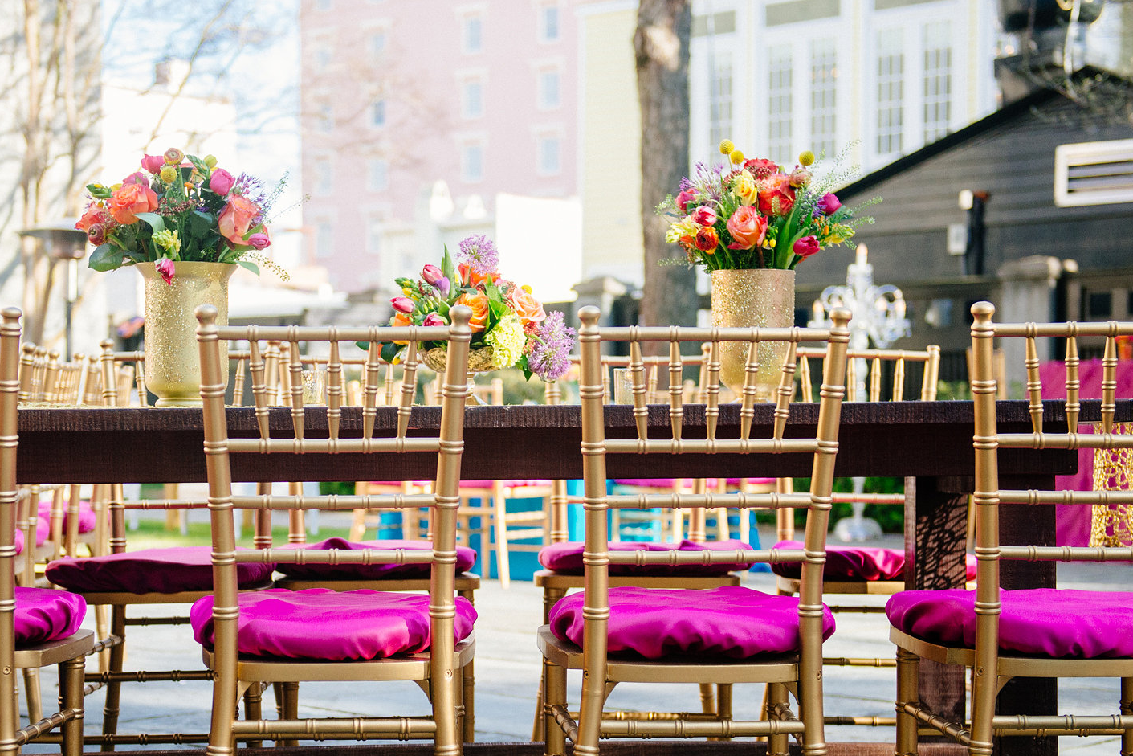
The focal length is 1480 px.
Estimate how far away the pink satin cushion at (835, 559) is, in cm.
343.9
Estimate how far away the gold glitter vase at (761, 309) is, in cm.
319.5
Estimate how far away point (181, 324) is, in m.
2.990
